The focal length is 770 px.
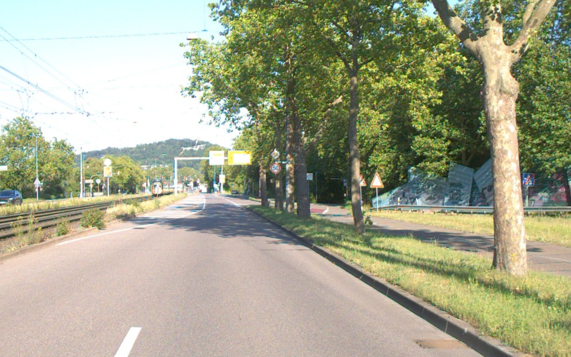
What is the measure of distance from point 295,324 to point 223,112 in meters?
49.9

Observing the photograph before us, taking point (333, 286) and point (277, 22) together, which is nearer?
point (333, 286)

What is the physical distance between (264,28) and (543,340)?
26.1 meters

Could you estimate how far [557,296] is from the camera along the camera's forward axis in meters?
9.73

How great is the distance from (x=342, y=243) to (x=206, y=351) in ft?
41.1

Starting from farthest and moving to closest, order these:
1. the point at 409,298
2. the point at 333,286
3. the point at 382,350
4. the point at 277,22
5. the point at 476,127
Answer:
1. the point at 476,127
2. the point at 277,22
3. the point at 333,286
4. the point at 409,298
5. the point at 382,350

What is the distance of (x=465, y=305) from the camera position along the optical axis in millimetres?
9221

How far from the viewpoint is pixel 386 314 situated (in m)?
9.98

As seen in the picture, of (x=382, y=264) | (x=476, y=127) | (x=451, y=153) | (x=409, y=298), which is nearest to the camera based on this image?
(x=409, y=298)

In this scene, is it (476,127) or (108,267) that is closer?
(108,267)

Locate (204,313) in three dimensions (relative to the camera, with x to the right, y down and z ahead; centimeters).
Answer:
(-101, 161, 963)

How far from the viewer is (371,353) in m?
7.49

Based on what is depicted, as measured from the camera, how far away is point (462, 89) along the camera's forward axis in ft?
197

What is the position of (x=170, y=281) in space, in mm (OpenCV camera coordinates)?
(-1946, 1667, 13028)

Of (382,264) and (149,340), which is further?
(382,264)

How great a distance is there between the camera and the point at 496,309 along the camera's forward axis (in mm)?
8712

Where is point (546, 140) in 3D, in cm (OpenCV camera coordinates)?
(1680, -233, 5107)

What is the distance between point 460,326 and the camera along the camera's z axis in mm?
8561

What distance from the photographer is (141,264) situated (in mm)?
15777

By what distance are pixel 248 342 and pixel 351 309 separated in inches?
105

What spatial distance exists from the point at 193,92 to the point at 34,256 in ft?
107

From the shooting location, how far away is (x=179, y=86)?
1921 inches

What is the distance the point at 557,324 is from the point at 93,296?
6.23m
